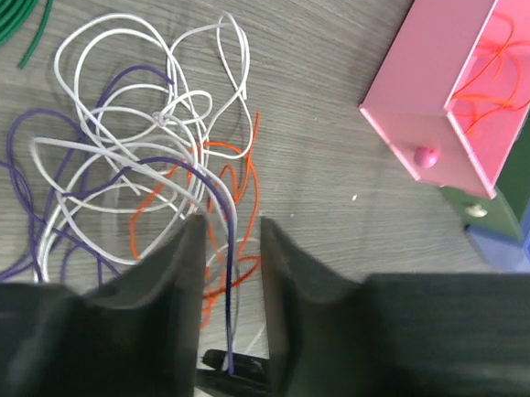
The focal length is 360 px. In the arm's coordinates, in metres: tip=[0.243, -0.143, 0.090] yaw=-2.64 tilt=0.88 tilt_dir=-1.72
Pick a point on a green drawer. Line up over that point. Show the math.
Green drawer: at (500, 214)
Where the gripper would land: (154, 187)
Gap right in the picture: about 0.396 m
Gap up in the picture: about -0.077 m
Picture right, in the arm's axes = (cos(yaw), sin(yaw)) = (cos(-2.64), sin(-2.64)) = (-0.877, -0.481)
Picture up, in the arm's axes = (-sin(yaw), cos(yaw)) = (0.481, -0.877)
Move = gap right * picture right + gap up * picture up = 0.396 * (-0.877, -0.481) + (-0.077) * (0.481, -0.877) = (-0.384, -0.123) m
Goal = tip + move = (0.243, -0.143) + (-0.384, -0.123) = (-0.141, -0.266) m
Length of the move = sqrt((-0.384)^2 + (-0.123)^2) = 0.403 m
Lined up before moving (within 0.02 m)? 0.403 >= 0.02, so no
